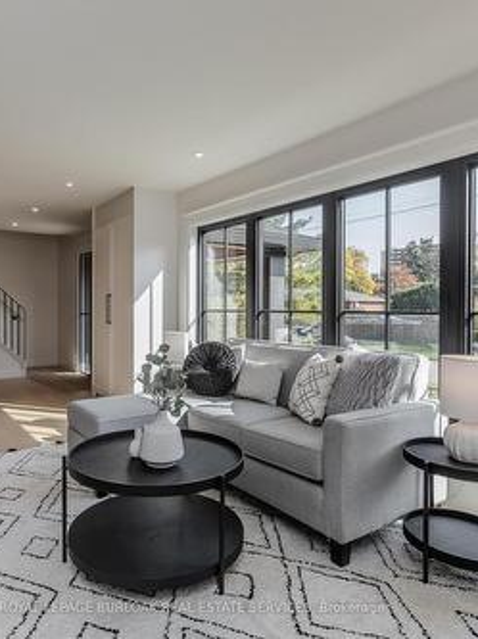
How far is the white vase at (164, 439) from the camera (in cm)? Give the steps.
Edges: (161, 411), (161, 468)
Real size ≈ 26.3 cm
Apparent size = 468 - 411 = 57 px
Focal length ≈ 470 px
Distance from the camera = focal length * real size / apparent size = 470 * 26.3 / 57 = 216.9 cm
